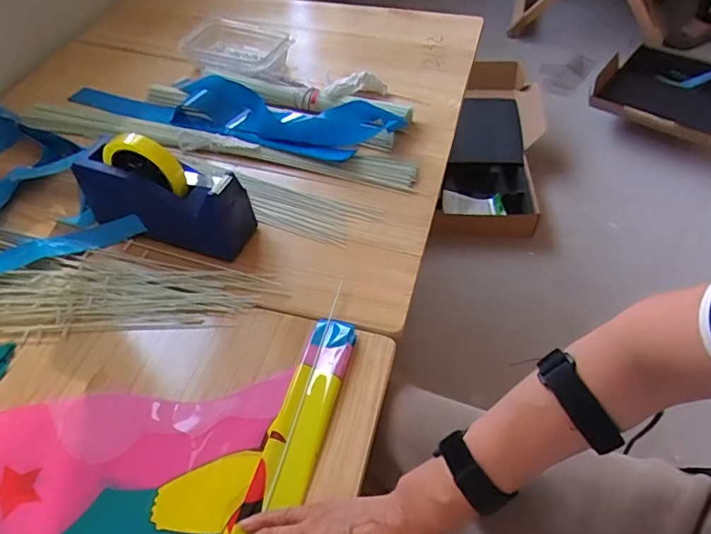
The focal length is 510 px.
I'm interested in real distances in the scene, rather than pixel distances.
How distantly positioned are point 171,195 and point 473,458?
427 mm

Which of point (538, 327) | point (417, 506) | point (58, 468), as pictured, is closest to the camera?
point (417, 506)

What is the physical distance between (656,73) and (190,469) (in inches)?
65.58

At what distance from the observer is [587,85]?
5.446 ft

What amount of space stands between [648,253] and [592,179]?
0.816 feet

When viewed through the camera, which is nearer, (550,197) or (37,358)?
(37,358)

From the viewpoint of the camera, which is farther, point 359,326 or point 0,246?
point 0,246

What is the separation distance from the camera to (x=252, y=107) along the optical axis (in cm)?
78.9

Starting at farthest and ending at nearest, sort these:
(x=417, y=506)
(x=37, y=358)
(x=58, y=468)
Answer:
(x=37, y=358) → (x=58, y=468) → (x=417, y=506)

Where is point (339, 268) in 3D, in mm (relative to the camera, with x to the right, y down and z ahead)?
(-19, 2, 605)

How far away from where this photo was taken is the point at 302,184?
71.0 centimetres

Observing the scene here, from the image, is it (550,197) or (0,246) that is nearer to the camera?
(0,246)

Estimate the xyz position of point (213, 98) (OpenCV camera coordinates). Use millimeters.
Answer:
(-223, -264, 796)

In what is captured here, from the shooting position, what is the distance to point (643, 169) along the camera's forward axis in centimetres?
141.9

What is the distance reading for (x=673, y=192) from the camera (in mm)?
1398

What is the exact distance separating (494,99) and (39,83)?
1179mm

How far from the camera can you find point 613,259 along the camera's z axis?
1.357 metres

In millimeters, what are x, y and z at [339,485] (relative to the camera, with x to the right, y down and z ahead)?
(-14, 191, 444)

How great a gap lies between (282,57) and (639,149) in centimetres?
108.7

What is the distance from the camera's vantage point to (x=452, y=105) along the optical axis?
0.821m

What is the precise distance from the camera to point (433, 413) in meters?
0.515

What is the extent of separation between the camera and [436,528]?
0.375m

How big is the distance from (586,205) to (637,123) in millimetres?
319
